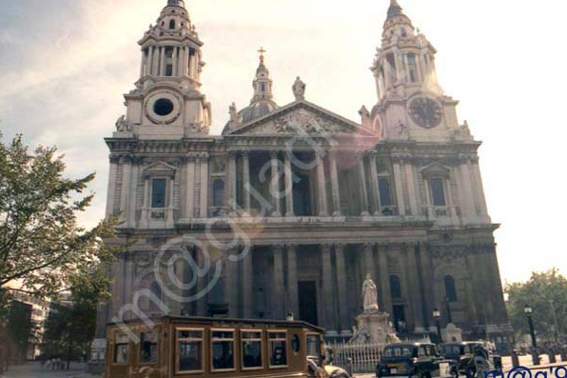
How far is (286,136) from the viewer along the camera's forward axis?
3869 cm

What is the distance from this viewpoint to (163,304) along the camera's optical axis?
3434 centimetres

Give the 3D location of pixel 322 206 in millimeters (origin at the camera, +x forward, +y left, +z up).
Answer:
(36750, -2994, -1330)

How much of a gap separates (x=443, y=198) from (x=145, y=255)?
25212mm

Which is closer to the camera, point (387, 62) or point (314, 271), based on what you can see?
point (314, 271)

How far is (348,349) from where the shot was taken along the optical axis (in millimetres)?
24203

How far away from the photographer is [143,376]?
925cm

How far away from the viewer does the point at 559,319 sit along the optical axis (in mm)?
66749

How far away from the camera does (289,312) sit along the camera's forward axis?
28844 millimetres

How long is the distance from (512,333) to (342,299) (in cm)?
1417

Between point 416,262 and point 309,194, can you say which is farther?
point 309,194

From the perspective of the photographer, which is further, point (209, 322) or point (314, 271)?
point (314, 271)

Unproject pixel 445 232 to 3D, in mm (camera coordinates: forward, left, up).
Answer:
(38750, -13289, -3585)

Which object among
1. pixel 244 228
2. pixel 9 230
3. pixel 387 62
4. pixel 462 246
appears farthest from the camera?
pixel 387 62

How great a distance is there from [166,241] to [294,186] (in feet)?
39.7

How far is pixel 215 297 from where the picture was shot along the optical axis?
34.0 meters

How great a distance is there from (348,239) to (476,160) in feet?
54.1

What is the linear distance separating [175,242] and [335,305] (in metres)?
12.8

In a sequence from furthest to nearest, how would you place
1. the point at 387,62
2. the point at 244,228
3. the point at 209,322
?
the point at 387,62 → the point at 244,228 → the point at 209,322

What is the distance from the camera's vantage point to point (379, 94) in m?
49.4

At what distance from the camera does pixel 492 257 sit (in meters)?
38.0

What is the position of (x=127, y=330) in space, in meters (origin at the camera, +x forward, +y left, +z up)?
(9.75, 3.21, -2.92)

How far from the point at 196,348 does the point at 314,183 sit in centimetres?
3116
